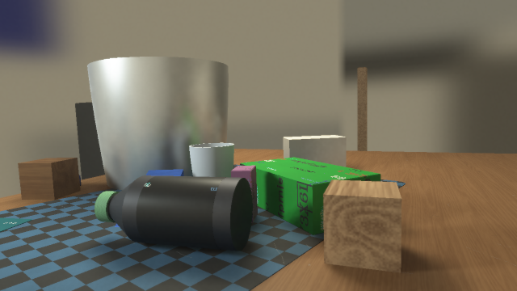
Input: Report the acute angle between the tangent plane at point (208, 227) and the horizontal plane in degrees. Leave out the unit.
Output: 85
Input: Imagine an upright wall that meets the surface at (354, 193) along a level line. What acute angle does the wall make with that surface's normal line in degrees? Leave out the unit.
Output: 2
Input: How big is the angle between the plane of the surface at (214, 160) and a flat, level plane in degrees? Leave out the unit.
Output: 86
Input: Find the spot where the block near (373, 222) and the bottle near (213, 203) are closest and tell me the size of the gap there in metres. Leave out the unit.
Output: 0.071
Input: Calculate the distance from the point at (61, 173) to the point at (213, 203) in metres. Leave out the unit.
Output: 0.359
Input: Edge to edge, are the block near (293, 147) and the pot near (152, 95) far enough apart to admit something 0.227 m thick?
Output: no
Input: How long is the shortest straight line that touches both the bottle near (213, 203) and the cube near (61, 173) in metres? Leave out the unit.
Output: 0.215
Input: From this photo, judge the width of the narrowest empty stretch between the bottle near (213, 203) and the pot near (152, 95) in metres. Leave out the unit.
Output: 0.177
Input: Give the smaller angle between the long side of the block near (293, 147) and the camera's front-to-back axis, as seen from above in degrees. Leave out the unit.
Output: 83
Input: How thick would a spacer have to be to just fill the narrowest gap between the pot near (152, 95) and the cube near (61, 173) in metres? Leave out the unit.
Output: 0.037
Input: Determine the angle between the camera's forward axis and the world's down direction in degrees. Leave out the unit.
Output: 84
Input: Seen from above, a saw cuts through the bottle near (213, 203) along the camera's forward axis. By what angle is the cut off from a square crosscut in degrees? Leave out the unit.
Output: 15
